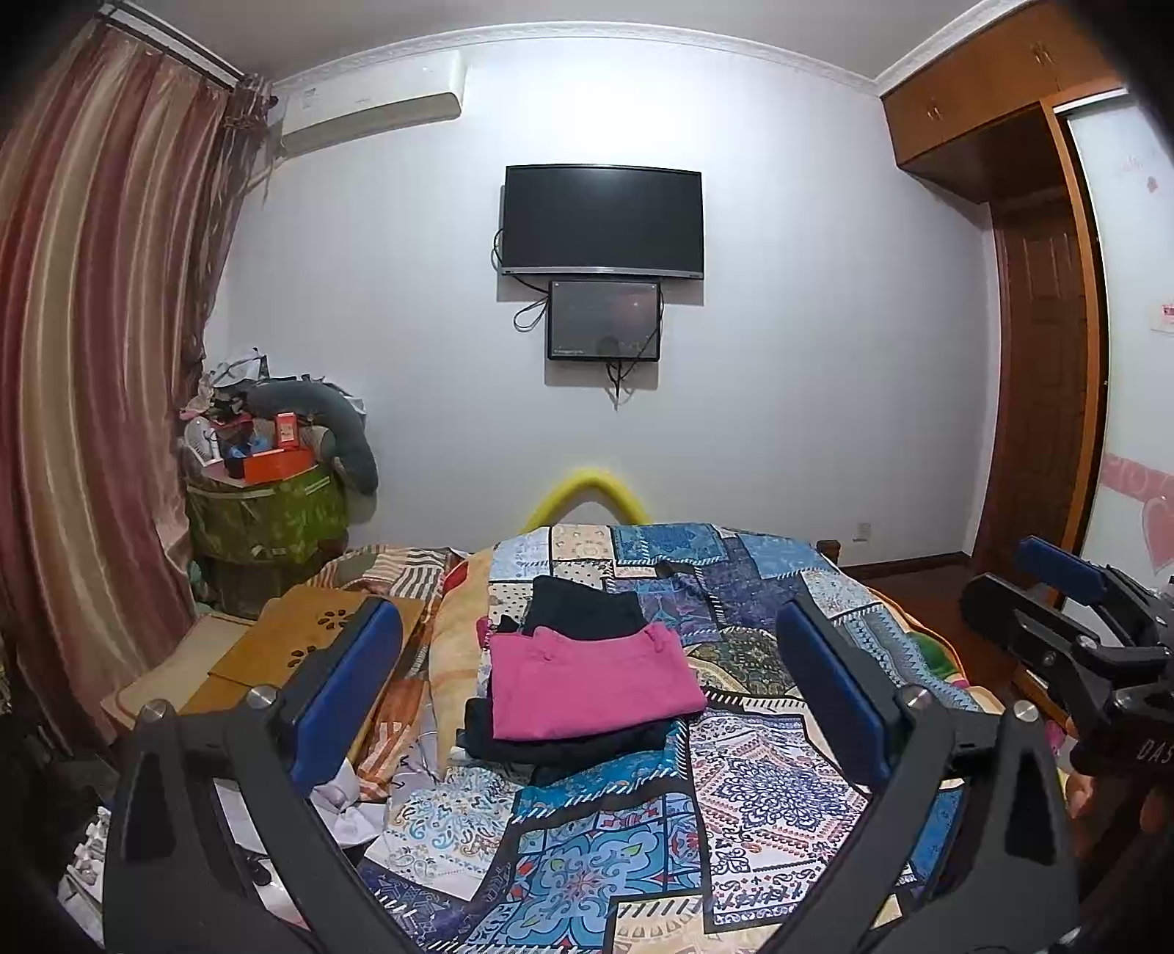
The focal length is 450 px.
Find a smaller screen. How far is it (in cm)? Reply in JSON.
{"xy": [604, 318], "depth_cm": 152.6}
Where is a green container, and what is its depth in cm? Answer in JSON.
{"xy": [265, 516], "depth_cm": 124.7}
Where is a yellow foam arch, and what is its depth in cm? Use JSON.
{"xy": [588, 490], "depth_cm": 173.2}
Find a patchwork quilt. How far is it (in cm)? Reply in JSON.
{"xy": [739, 784], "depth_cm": 33.2}
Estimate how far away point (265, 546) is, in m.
1.27
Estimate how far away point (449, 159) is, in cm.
142.0
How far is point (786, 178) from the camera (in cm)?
146.5
